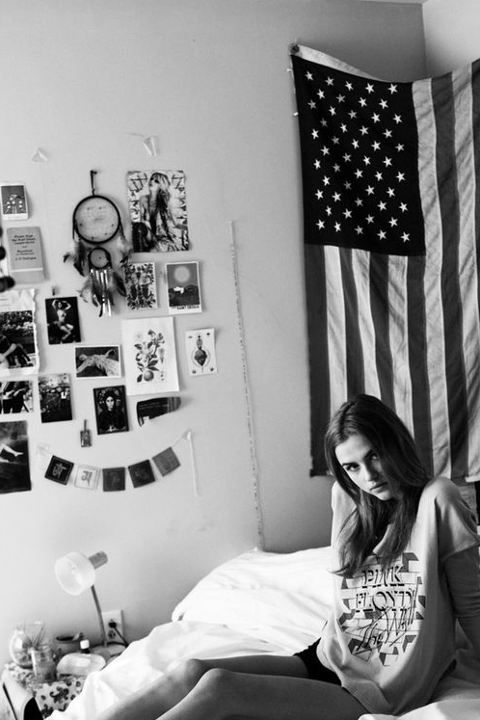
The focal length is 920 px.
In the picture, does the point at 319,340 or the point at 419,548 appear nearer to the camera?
the point at 419,548

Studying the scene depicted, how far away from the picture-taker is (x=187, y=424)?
3.13m

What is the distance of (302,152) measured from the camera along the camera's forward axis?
10.8 ft

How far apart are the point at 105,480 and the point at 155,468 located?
0.18m

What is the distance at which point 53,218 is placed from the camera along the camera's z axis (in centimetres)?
302

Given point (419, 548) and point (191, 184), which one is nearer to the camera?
point (419, 548)

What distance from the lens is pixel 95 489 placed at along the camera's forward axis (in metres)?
3.01

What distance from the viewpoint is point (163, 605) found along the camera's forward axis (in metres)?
3.09

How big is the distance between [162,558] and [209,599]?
0.30 metres

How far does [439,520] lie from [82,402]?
4.64ft

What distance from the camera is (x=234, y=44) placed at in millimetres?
3240

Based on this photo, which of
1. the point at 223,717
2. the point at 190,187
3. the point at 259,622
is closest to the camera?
the point at 223,717

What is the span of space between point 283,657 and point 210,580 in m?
0.95

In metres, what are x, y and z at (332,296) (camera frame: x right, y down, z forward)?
(0.33, -0.23, 3.31)

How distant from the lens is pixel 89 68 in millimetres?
3058

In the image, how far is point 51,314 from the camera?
2990mm

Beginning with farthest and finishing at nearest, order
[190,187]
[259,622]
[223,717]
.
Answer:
1. [190,187]
2. [259,622]
3. [223,717]

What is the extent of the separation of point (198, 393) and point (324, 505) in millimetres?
632

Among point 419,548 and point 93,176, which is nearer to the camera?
point 419,548

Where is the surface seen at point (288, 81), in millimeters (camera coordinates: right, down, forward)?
(171, -977, 3306)

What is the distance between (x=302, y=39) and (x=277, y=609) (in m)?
1.98

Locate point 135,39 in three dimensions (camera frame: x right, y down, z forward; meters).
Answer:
(-0.35, -1.06, 3.11)

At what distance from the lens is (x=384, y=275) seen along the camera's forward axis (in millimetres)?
3291
